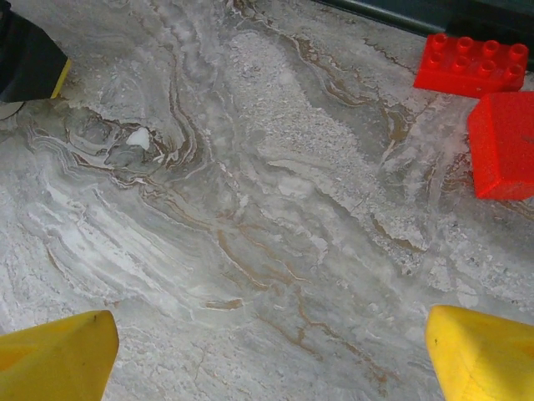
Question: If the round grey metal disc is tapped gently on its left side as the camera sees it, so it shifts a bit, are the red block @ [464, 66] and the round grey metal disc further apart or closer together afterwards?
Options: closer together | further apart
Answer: closer together

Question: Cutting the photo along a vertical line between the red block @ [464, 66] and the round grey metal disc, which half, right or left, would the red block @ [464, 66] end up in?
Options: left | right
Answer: right

